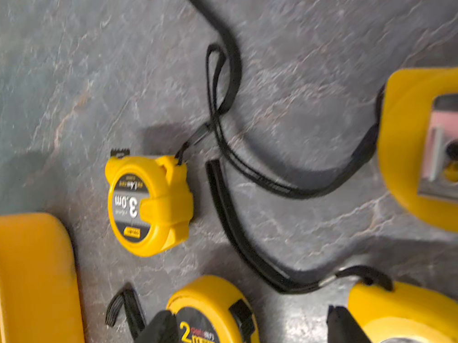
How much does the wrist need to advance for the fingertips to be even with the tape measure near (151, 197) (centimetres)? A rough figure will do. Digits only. 9
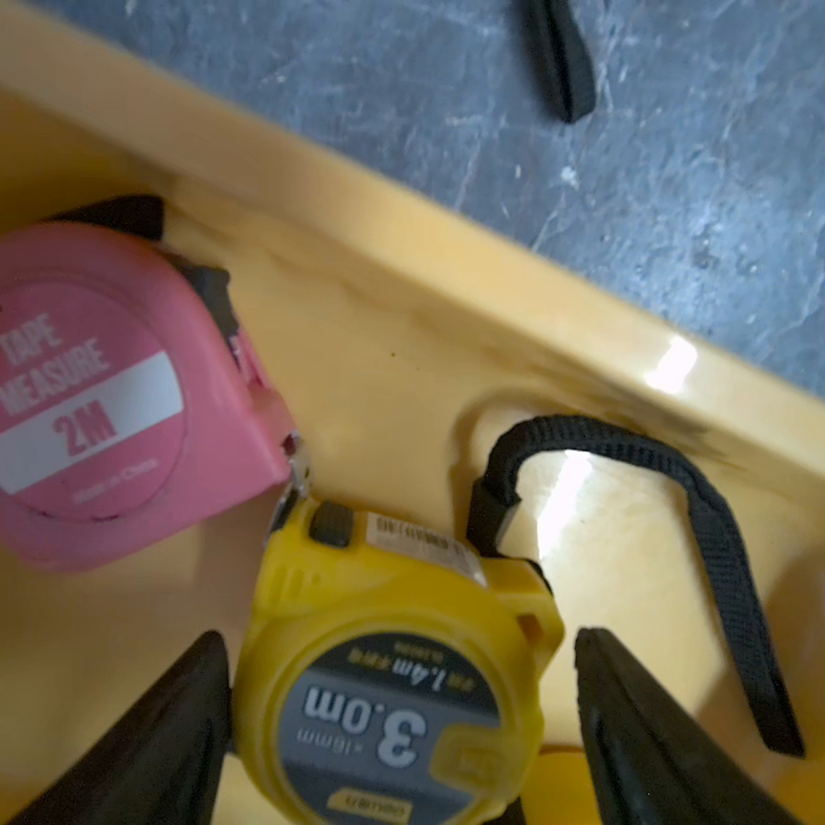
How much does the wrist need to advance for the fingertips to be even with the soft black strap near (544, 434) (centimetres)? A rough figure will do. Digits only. 2
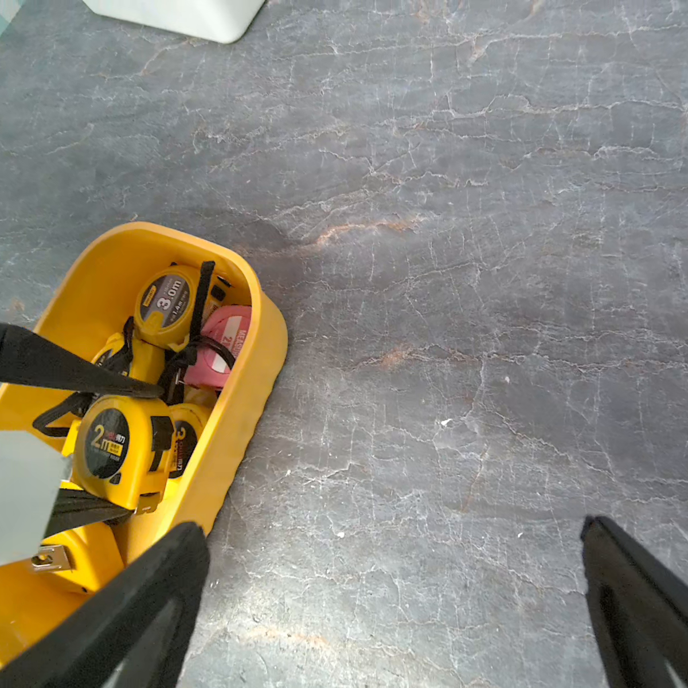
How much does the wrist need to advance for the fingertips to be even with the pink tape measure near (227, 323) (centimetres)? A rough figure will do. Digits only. 19
